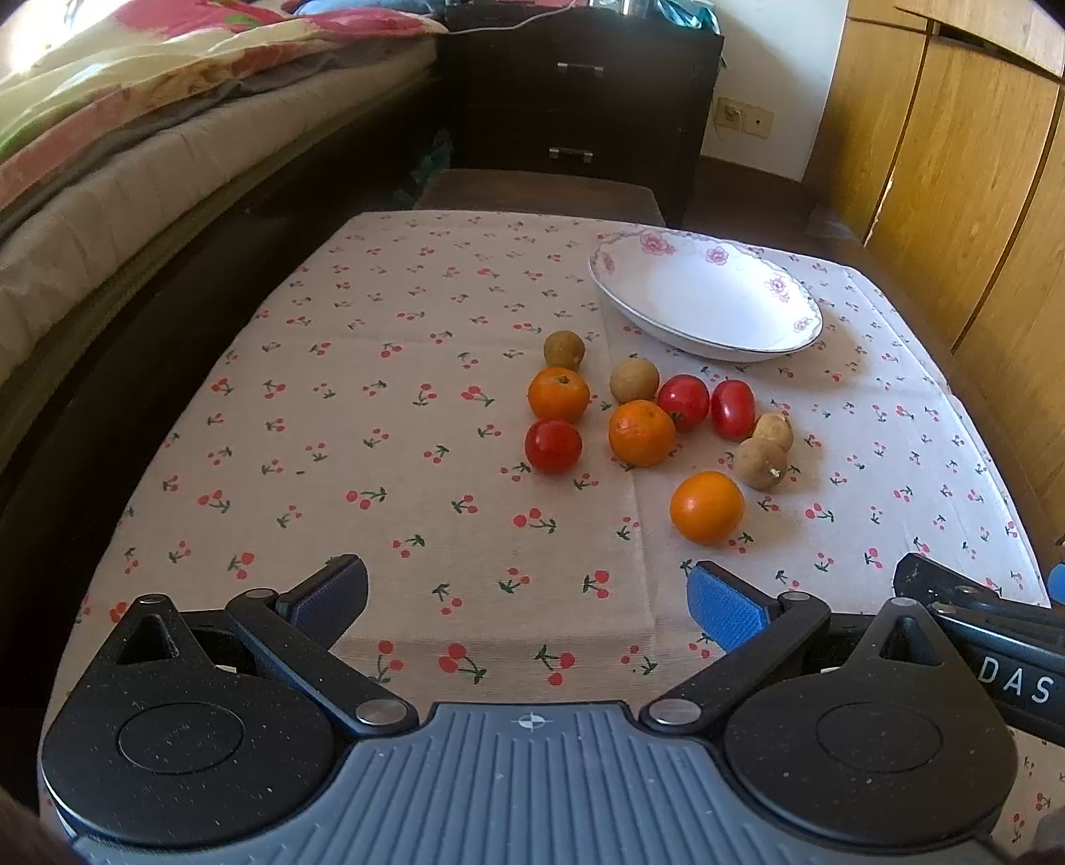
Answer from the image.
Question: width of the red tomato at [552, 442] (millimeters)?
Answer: I'd estimate 28mm.

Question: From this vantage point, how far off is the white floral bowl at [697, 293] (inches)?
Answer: It's roughly 14.9in from the lens.

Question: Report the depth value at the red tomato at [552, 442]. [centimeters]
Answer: Depth: 23.6cm.

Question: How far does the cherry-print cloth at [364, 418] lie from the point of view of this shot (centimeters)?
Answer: It's 26.1cm away.

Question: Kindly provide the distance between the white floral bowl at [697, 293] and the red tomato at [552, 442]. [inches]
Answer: Close to 8.9in.

